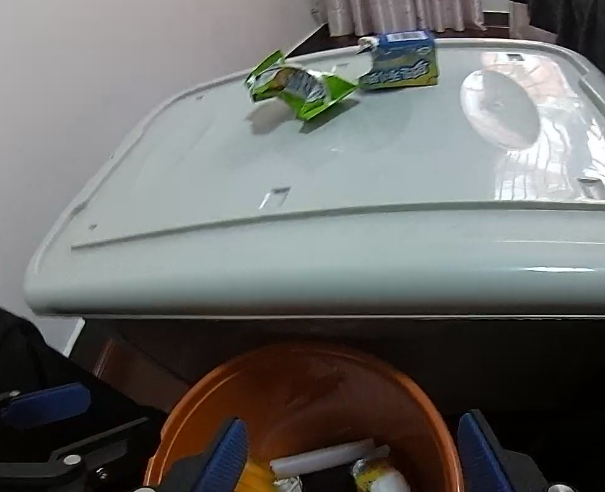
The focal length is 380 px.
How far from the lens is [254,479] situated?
35.3 centimetres

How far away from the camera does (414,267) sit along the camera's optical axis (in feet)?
0.646

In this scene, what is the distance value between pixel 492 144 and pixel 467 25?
1964 millimetres

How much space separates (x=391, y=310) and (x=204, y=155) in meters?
0.284

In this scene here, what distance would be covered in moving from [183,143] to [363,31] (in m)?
1.854

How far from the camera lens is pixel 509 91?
0.329m

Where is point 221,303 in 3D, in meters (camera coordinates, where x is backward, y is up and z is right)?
(-0.233, -0.034, -0.051)

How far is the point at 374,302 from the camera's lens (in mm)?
200

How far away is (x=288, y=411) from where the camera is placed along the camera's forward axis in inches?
13.93

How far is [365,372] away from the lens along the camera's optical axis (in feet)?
0.860

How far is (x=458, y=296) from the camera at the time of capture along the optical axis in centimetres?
18.4

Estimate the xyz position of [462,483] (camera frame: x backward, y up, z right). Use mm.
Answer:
(-179, -138, 94)

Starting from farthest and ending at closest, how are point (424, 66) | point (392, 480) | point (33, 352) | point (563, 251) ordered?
point (424, 66) → point (392, 480) → point (33, 352) → point (563, 251)

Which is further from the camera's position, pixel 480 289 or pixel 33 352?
pixel 33 352

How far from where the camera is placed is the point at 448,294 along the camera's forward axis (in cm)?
18.6

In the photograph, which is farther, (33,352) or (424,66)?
(424,66)

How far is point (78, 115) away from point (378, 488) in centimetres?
89.4

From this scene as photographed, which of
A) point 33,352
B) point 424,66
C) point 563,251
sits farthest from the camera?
point 424,66

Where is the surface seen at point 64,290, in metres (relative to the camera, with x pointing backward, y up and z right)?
(-0.307, -0.028, -0.225)

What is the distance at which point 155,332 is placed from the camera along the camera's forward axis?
14.29 inches

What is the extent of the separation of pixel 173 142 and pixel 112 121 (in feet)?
1.630

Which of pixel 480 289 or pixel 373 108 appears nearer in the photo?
pixel 480 289
